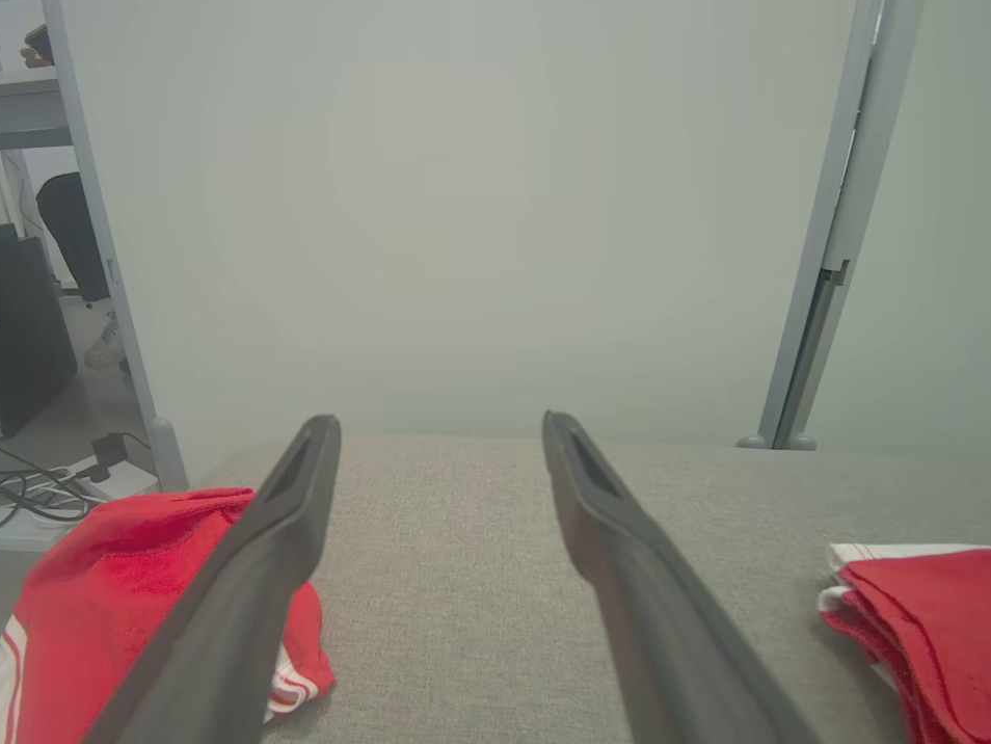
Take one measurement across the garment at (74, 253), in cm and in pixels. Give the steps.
Real size: about 34.4 cm
Edge pixels: (55, 177), (87, 301)
Size in pixels = sqrt((87 - 55)^2 + (301 - 177)^2) = 128 px
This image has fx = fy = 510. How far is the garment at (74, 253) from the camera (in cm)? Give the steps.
Distance from the camera = focal length * real size / size in pixels = 510 * 34.4 / 128 = 137.1 cm
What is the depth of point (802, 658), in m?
0.261
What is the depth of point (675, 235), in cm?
66.6
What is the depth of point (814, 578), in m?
0.311
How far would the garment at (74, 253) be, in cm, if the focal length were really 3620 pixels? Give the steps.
Distance from the camera = focal length * real size / size in pixels = 3620 * 34.4 / 128 = 972.9 cm
